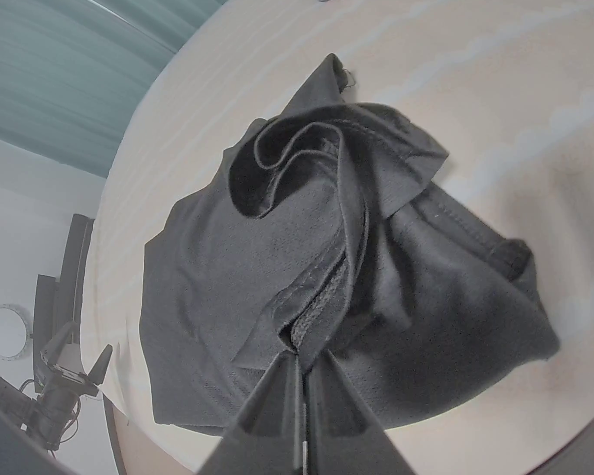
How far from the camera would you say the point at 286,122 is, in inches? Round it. 4 in.
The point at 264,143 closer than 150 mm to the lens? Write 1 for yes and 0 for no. 1
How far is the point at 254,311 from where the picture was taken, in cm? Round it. 12 cm.
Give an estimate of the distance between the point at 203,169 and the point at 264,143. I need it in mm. 183 mm.
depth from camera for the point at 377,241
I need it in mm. 92 mm.
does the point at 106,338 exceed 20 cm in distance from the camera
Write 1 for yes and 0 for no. 1
